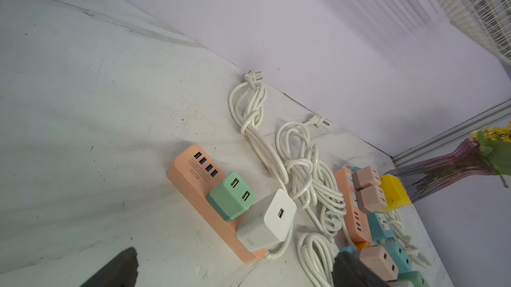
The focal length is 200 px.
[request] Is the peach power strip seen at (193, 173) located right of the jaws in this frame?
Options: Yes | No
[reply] No
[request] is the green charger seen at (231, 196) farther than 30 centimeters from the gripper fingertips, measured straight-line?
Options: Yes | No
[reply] No
